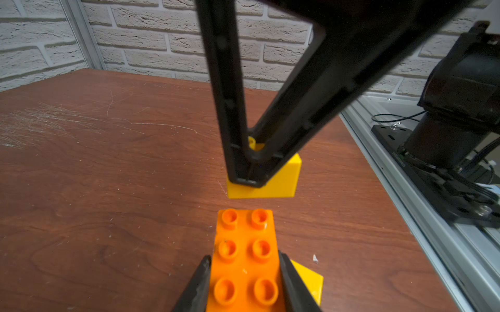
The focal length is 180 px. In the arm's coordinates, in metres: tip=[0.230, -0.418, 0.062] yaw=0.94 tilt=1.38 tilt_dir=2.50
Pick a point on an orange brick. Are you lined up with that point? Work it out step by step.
Orange brick: at (244, 256)
Where the gripper would land if it went straight down: (246, 260)
Gap right in the image: about -0.002 m
Gap up in the image: about -0.001 m
Image right, in the arm's axes = (cos(yaw), sin(yaw)) = (cos(0.94), sin(0.94)) = (0.590, 0.808)
Image up, in the arm's axes = (-sin(yaw), cos(yaw)) = (-0.808, 0.590)
Move = gap right * image right + gap up * image up = -0.002 * (0.590, 0.808) + (-0.001) * (-0.808, 0.590) = (0.000, -0.002) m
Target = tip + move = (0.230, -0.418) + (0.000, -0.002) = (0.230, -0.420) m
Length of the move = sqrt(0.000^2 + (-0.002)^2) = 0.002 m
Lined up (within 0.02 m)? 0.002 < 0.02, so yes
